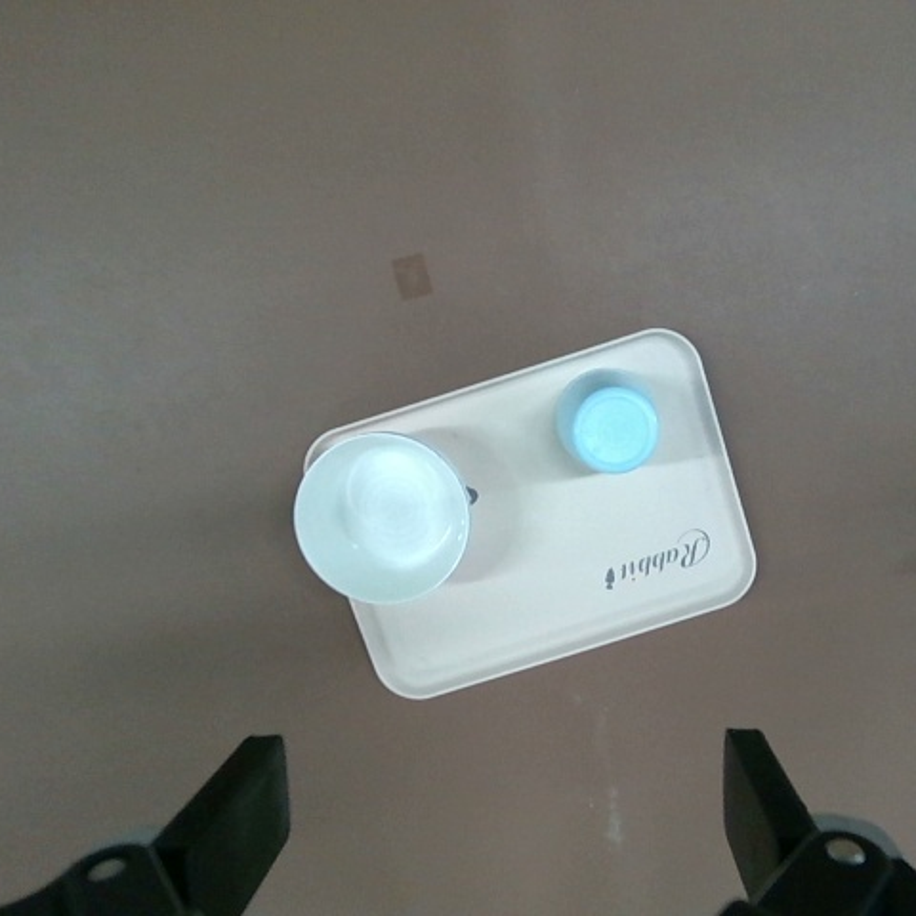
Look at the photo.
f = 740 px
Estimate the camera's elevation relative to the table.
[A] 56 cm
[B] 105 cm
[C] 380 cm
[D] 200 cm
[A] 56 cm
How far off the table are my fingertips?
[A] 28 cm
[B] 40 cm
[B] 40 cm
